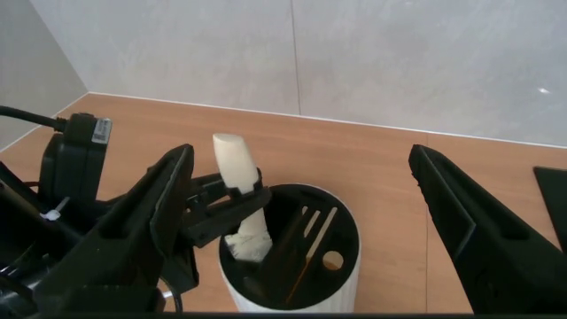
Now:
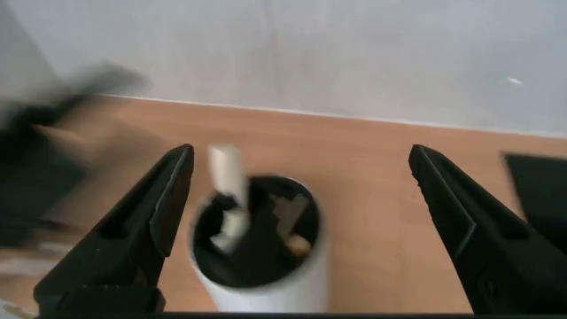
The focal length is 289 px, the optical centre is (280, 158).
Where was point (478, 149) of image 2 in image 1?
[506, 161]
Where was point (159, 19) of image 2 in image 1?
[180, 22]
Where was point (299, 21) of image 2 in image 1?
[322, 27]
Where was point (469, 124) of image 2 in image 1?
[496, 135]
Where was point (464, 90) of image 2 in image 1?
[493, 100]
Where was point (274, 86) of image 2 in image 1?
[293, 91]
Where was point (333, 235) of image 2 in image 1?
hidden
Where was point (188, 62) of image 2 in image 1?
[208, 66]
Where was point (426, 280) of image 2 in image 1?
[452, 298]
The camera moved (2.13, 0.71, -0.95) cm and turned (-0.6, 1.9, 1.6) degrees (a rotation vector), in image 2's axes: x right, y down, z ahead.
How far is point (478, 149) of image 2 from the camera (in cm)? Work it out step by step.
In image 1: (506, 161)
Lens distortion: small
Without the rotation = (506, 161) rotated by (0.6, -1.9, -1.6) degrees = (491, 152)
Parallax in x = 491 - 478 = 13 px
Pixels from centre = 491 - 280 = 211 px
Depth = (focal length * move right - pixels from centre * move ahead) / parallax = (289 * 2.13 - 211 * (-0.95)) / 13 = (615.57 - (-200.45)) / 13 = 816.02 / 13 = 62.8 cm
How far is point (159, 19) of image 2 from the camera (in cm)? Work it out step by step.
In image 1: (180, 22)
Lens distortion: small
Without the rotation = (180, 22) rotated by (0.6, -1.9, -1.6) degrees = (165, 20)
Parallax in x = 165 - 159 = 6 px, too small to triangulate
Depth by eye ≈ 72.2 cm
